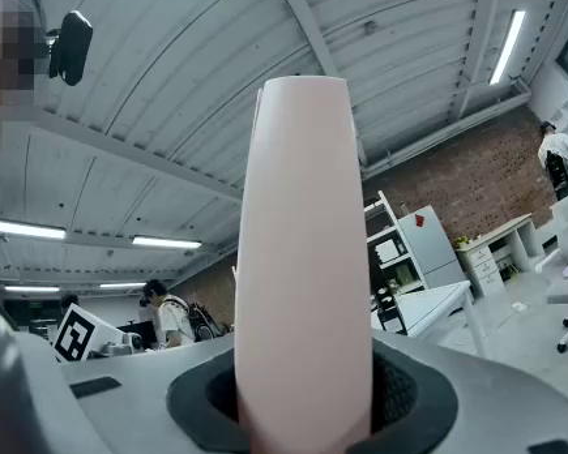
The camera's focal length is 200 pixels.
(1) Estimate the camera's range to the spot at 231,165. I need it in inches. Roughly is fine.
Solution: 105
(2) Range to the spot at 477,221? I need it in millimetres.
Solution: 2384
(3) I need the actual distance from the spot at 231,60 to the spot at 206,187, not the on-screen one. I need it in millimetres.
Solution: 1600
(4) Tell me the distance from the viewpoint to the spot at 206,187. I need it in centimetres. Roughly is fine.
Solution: 262
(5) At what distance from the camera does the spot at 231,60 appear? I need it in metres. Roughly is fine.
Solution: 1.40
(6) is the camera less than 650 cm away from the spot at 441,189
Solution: yes
